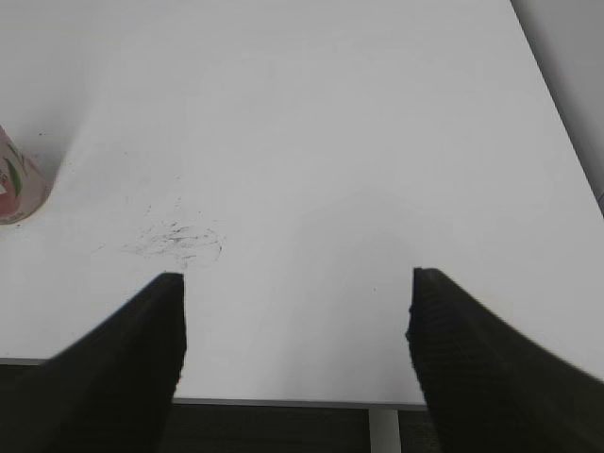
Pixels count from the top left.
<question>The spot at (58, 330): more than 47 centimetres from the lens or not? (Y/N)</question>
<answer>N</answer>
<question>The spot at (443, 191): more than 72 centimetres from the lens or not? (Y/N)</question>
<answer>N</answer>
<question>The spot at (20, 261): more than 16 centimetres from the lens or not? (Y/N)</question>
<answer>Y</answer>
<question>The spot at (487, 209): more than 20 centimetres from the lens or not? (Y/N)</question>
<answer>Y</answer>
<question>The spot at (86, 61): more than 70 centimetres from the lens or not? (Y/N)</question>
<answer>N</answer>
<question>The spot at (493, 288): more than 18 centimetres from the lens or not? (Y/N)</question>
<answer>Y</answer>
